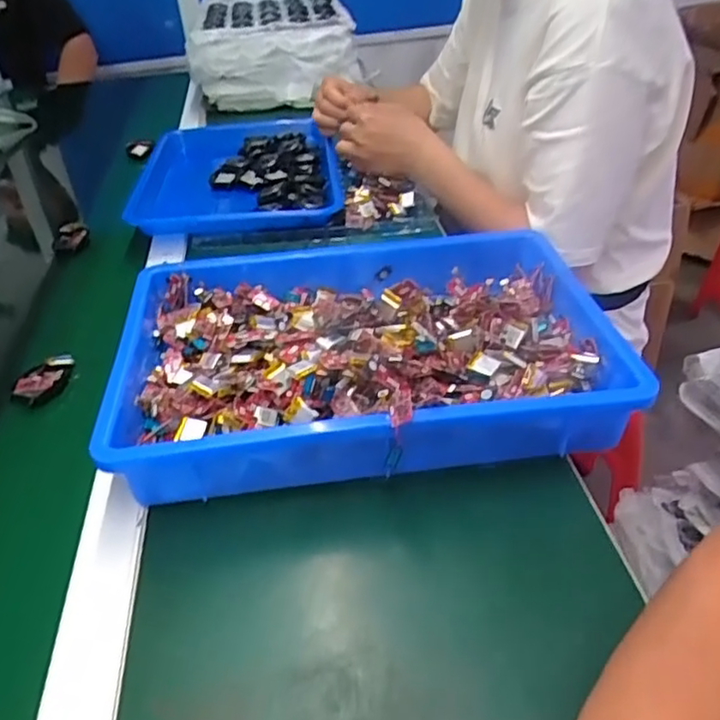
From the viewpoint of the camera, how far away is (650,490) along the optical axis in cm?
80.4

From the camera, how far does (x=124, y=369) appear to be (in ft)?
1.69

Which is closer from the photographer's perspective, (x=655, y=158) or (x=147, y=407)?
(x=147, y=407)

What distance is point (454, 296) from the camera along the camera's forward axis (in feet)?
1.94

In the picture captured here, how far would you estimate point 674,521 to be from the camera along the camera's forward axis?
29.87 inches

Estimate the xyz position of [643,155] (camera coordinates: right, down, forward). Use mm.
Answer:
(296, -214, 684)

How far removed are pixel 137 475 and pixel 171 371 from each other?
12.7cm

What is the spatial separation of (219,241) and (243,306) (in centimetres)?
19.7

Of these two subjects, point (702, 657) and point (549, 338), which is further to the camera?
point (549, 338)

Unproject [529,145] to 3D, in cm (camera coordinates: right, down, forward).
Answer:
(17.9, -22.7, 69.2)

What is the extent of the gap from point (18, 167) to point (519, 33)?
1.15m

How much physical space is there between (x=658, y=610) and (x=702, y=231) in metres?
1.68

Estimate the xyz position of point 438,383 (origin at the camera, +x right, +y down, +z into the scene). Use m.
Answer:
(0.055, 0.017, 0.462)

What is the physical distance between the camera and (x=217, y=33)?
108.0cm

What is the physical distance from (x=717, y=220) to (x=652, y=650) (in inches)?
69.02

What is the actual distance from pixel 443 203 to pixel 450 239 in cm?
23.6

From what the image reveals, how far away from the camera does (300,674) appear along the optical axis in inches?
13.86

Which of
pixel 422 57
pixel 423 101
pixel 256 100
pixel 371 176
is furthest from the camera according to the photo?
pixel 422 57

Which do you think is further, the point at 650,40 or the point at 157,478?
the point at 650,40

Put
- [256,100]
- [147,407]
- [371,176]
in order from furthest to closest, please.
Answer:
[256,100] > [371,176] > [147,407]

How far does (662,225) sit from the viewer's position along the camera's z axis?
0.80 meters

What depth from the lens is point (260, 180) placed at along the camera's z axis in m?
0.82

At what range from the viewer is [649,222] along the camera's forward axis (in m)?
0.78
